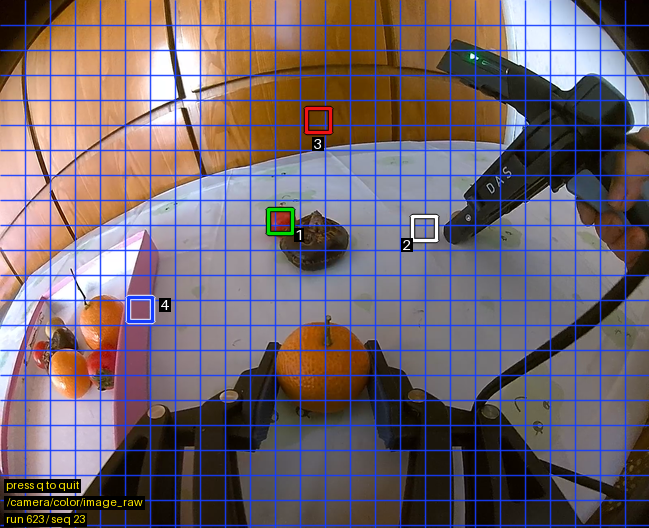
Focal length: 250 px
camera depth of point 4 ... 13.8 cm
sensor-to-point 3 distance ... 38.6 cm
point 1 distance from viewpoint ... 19.9 cm
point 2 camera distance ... 20.1 cm
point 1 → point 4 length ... 12.9 cm
